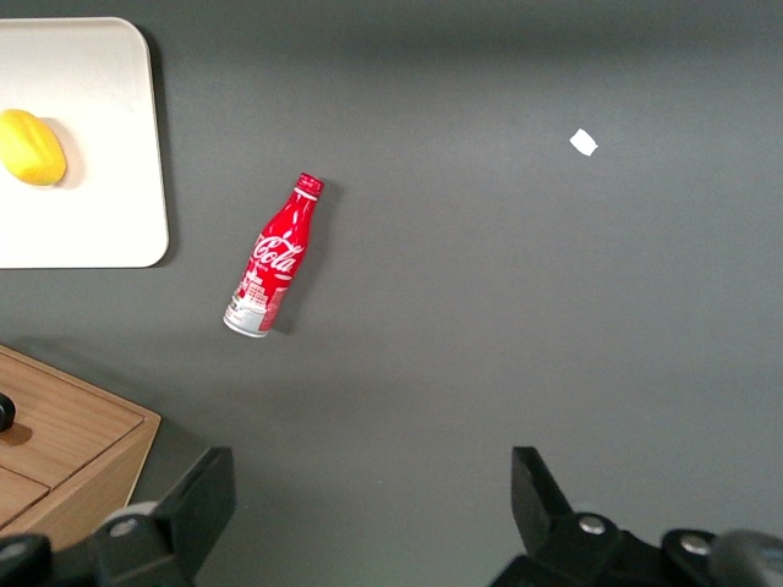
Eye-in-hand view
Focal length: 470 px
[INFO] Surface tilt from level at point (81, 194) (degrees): 0
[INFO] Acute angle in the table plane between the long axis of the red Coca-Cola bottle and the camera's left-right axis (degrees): 63
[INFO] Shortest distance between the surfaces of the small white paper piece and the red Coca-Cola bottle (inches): 10.9
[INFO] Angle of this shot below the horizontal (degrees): 80
